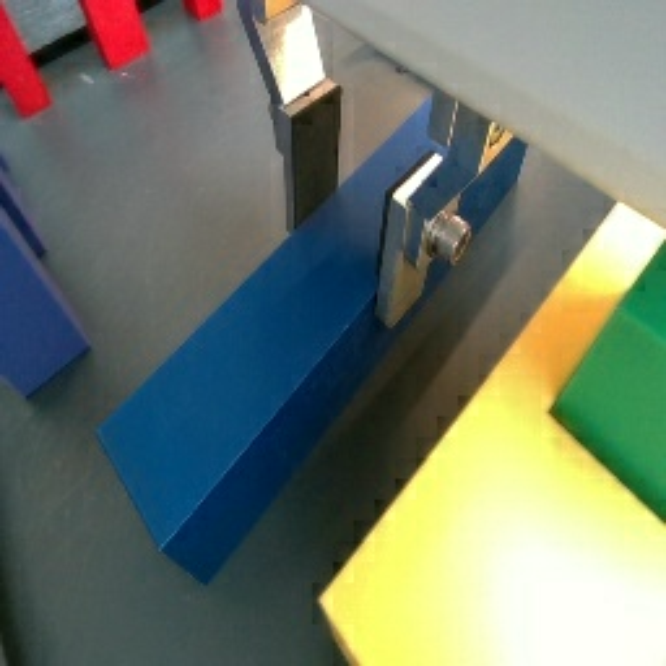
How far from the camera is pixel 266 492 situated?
0.474ft

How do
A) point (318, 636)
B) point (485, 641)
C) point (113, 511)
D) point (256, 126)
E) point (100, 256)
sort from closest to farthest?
point (485, 641)
point (318, 636)
point (113, 511)
point (100, 256)
point (256, 126)

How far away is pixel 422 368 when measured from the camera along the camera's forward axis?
164mm

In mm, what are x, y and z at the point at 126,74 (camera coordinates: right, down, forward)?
(-140, -138, 284)

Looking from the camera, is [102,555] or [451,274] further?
[451,274]

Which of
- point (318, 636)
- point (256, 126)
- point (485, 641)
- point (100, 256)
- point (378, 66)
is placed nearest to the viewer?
point (485, 641)

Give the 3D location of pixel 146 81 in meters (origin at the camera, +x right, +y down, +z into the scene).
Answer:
(-0.122, -0.131, 0.277)

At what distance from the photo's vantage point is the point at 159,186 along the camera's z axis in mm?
226

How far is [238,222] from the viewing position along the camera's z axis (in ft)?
0.683

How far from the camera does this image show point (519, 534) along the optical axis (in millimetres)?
83

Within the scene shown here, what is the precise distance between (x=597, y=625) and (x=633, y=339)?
4.0cm

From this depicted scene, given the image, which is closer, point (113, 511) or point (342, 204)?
point (113, 511)

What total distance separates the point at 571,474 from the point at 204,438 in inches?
3.92

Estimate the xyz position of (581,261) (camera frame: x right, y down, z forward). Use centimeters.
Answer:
(7.2, -1.6, 11.4)

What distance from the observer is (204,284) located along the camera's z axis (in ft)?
0.628

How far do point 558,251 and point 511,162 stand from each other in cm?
3.8

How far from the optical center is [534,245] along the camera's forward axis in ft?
0.616

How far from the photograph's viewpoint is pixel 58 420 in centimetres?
16.5

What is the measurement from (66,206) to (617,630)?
26.5 centimetres

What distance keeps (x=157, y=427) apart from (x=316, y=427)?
54mm

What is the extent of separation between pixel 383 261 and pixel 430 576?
80 mm

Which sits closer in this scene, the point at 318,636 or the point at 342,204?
the point at 318,636

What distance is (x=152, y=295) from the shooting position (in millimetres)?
191
